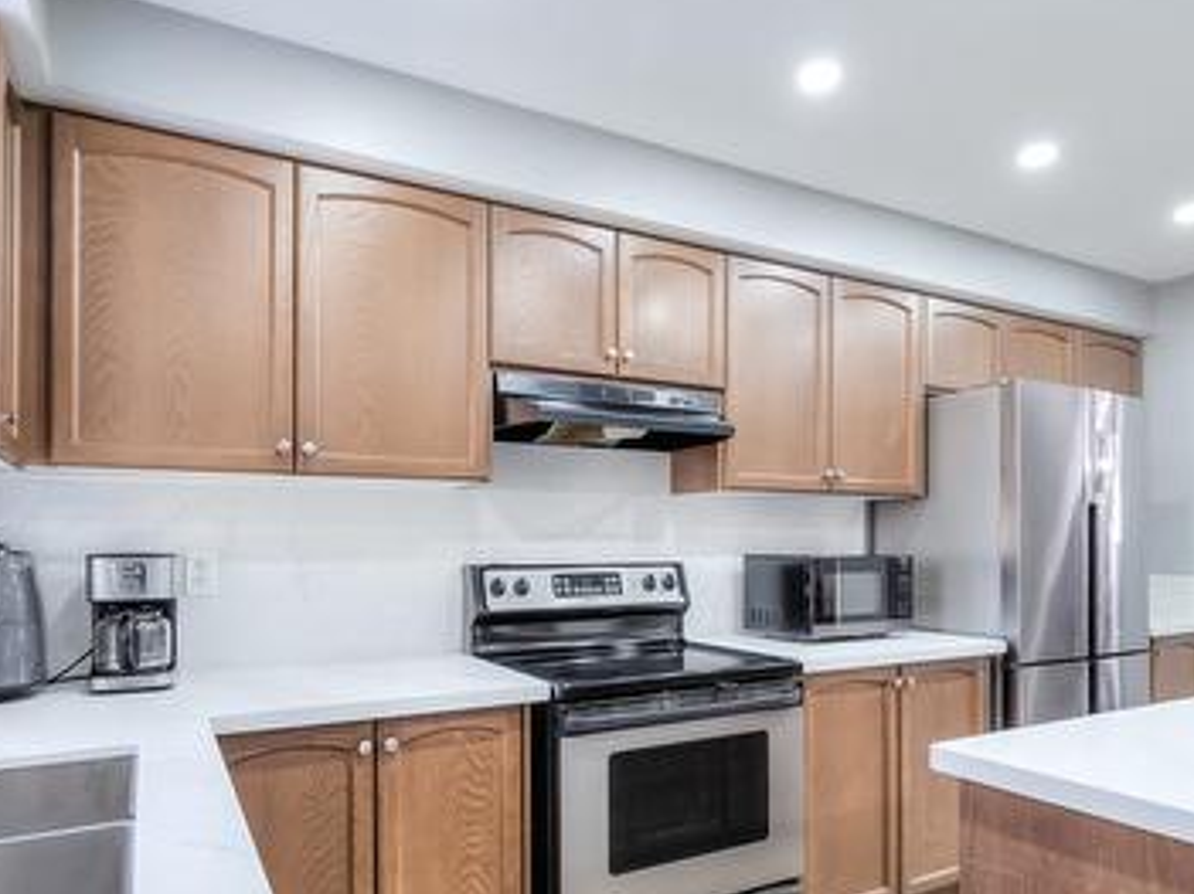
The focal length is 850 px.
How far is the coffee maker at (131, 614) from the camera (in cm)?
191.2
